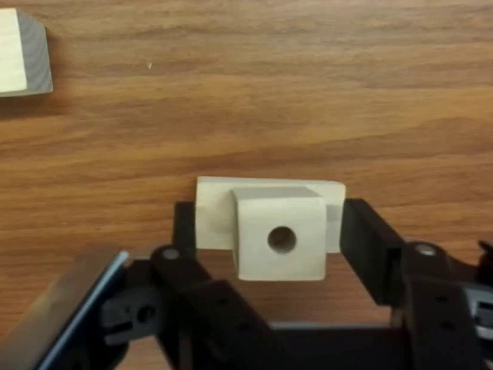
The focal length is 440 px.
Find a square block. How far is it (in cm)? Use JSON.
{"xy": [279, 254], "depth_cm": 16.4}
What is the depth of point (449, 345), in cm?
8.1
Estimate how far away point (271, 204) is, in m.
0.161
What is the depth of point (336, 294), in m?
0.201
